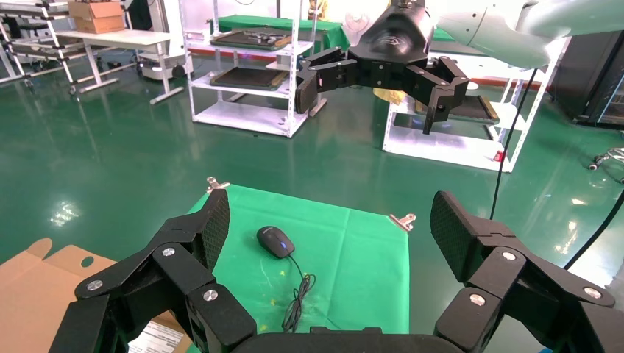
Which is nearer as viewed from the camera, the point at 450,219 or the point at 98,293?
the point at 98,293

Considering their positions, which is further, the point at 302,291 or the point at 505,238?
the point at 302,291

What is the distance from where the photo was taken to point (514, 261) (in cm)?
10.2

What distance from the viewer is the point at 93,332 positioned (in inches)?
2.95

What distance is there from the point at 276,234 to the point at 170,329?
0.937ft

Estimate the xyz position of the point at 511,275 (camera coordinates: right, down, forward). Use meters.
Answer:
(0.059, 0.029, 0.095)

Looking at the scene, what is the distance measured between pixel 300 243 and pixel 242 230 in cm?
15.1

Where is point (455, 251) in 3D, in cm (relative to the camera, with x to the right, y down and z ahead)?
(5.9, 3.0, 13.3)

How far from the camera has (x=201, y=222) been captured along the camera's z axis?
125 millimetres

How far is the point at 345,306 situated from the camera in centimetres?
63.9

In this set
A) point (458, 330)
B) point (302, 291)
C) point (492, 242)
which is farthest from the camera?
point (302, 291)

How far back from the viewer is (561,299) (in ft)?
0.307

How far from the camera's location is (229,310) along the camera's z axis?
8.1 centimetres

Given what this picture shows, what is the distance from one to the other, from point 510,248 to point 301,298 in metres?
0.580

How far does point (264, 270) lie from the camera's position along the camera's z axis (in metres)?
0.699

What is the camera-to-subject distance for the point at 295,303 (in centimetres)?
63.3

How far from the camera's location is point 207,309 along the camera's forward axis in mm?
81

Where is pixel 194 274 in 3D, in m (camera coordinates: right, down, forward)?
(-0.035, 0.028, 0.094)

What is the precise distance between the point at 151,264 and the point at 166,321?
1.882 feet

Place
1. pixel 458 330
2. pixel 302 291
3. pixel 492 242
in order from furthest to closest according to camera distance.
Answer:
pixel 302 291 → pixel 492 242 → pixel 458 330

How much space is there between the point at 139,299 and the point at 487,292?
10.2 centimetres

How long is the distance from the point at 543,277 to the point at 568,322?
1.3 centimetres
